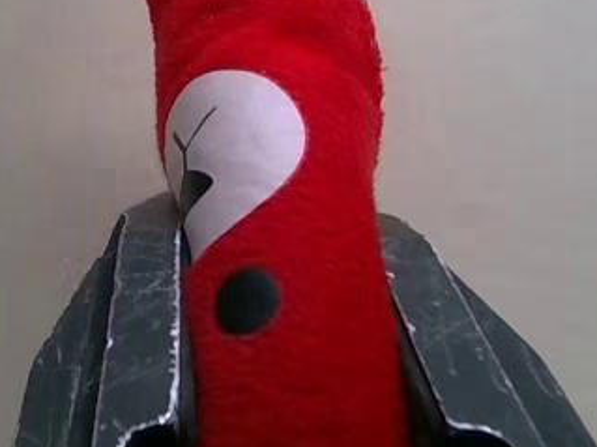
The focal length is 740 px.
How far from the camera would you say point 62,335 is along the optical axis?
2.52 inches

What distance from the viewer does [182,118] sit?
77 mm

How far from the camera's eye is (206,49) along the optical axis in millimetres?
79

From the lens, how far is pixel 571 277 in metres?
0.122

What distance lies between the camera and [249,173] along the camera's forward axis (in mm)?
69

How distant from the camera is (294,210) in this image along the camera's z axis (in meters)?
0.066

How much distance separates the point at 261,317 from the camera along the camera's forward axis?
0.063 m

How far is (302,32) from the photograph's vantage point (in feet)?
0.260

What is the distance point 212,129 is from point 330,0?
0.022m

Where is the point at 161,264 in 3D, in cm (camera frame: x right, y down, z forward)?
(-1.3, 0.4, 6.9)

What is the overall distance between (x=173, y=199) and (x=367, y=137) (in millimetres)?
22

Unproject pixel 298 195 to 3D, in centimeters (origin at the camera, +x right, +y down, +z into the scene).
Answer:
(0.0, -0.3, 6.7)

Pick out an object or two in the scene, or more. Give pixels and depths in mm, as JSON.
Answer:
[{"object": "red chili plush toy", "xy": [251, 62], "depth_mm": 76}]

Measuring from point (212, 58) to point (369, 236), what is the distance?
0.026 m
